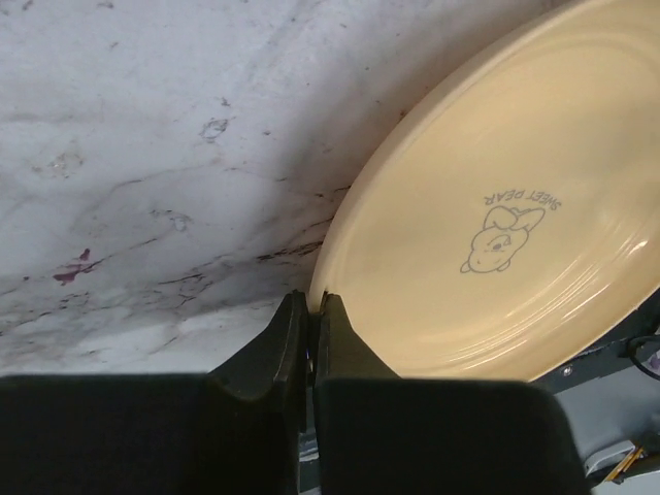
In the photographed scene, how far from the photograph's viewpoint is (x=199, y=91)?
0.101m

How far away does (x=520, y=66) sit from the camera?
0.126 meters

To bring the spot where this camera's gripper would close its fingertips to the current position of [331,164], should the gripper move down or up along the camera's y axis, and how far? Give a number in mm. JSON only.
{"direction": "up", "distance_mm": 47}

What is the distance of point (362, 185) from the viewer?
11.7 centimetres

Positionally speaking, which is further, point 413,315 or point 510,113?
point 413,315

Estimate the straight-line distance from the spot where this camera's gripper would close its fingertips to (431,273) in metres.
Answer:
0.058

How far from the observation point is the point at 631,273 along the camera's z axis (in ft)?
0.708

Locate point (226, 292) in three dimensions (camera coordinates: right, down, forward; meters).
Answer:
(-0.039, 0.014, 0.146)

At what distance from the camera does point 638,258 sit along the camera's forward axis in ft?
0.697

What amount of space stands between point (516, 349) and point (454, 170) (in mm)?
136

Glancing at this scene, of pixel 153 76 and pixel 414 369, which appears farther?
pixel 414 369

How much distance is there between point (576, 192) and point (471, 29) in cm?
10.5

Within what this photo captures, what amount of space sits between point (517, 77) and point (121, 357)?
16.7cm

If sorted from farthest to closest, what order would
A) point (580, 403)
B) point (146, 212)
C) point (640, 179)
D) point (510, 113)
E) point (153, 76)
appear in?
1. point (580, 403)
2. point (640, 179)
3. point (510, 113)
4. point (146, 212)
5. point (153, 76)

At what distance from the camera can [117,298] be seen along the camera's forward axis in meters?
0.130

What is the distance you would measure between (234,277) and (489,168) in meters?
0.103

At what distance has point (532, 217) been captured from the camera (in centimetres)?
18.2

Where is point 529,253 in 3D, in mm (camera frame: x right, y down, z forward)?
(97, 0, 199)

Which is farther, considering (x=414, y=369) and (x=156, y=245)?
(x=414, y=369)

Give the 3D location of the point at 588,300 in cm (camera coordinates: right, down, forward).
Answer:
(14.4, 2.7, 22.6)

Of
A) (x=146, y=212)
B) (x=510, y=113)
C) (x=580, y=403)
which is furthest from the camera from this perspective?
(x=580, y=403)

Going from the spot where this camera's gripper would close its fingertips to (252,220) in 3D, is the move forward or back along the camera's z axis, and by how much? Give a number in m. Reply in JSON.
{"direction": "back", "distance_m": 0.019}

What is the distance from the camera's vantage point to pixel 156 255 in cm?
12.5

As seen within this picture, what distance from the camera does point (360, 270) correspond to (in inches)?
6.12

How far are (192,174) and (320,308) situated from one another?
5.7 centimetres

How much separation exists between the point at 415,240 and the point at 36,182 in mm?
123

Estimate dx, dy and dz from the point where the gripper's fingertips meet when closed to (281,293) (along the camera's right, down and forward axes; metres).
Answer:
(-0.013, -0.003, 0.006)
